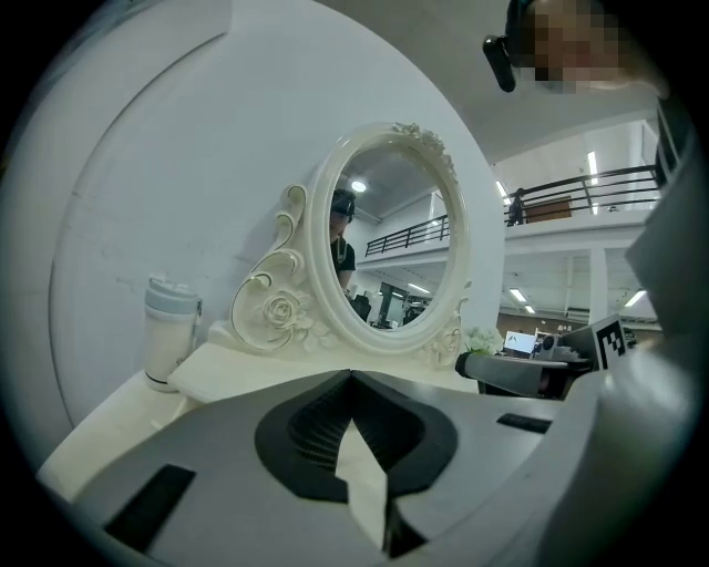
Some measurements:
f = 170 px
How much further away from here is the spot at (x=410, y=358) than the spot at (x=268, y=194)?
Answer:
11.4 centimetres
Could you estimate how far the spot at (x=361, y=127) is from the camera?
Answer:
34.2 centimetres
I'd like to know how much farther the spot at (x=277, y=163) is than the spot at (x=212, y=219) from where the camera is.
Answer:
5.1 centimetres
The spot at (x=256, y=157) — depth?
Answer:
29.9 centimetres
